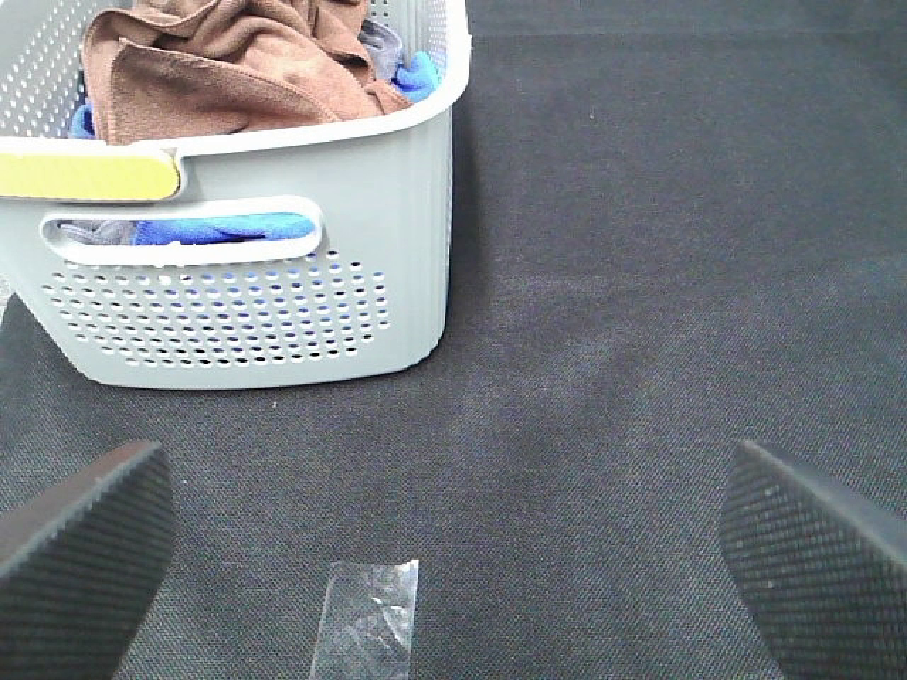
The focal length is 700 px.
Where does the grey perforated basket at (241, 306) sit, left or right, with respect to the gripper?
left

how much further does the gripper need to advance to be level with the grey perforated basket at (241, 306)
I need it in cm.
23.5

